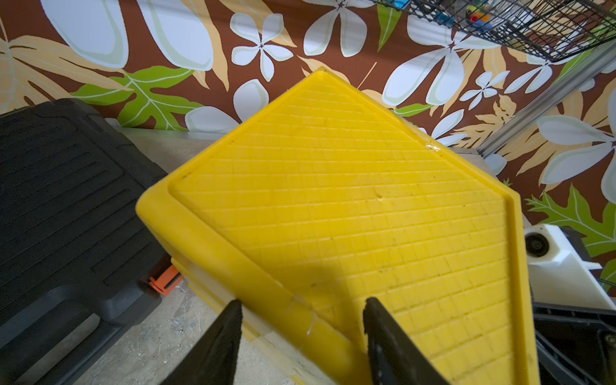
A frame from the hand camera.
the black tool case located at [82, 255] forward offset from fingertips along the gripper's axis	9.1cm
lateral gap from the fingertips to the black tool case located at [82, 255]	20.9cm left
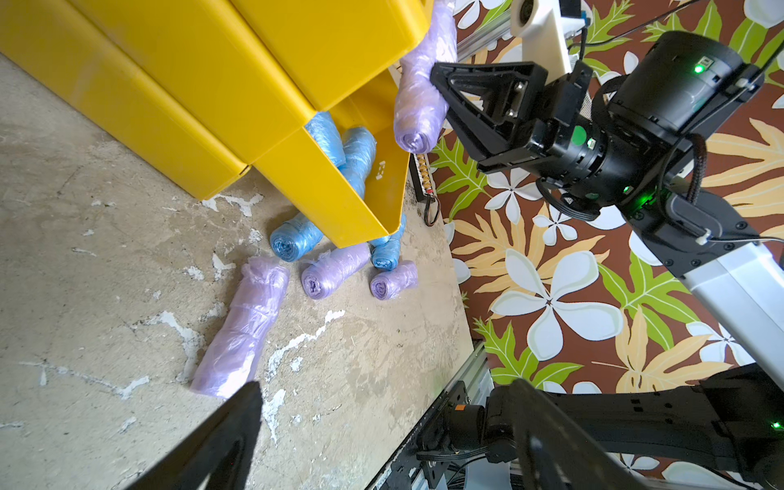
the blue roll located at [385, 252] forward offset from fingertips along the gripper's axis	29.9cm
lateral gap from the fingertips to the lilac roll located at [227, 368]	11.8cm left
